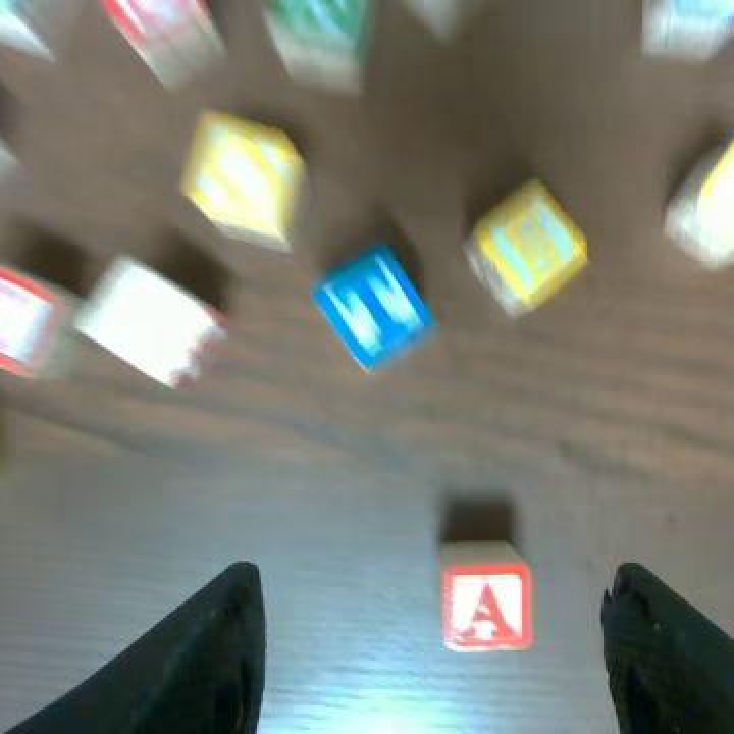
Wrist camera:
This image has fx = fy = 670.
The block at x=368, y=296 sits fifteen centimetres from the gripper's fingertips.
